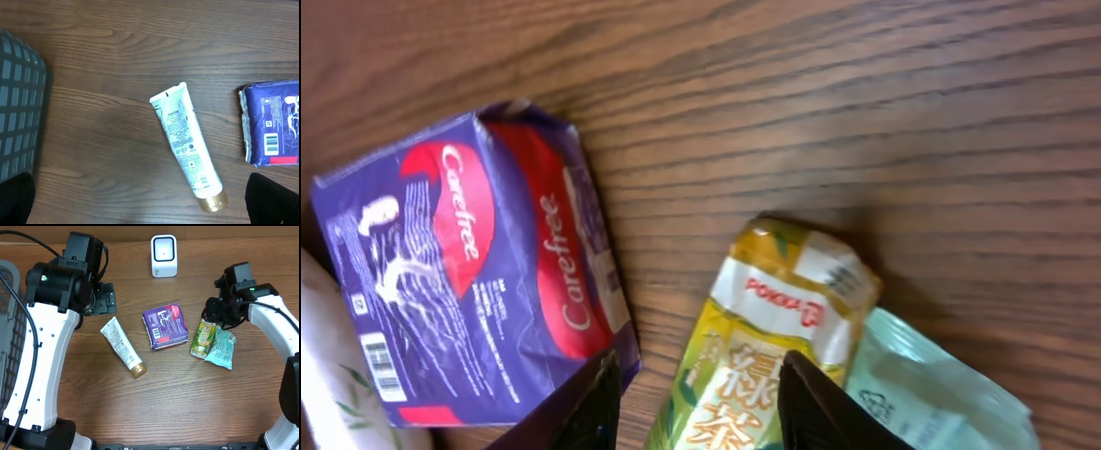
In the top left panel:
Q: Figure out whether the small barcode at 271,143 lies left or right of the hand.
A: right
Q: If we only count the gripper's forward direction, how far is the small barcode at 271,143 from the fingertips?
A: 7.0 in
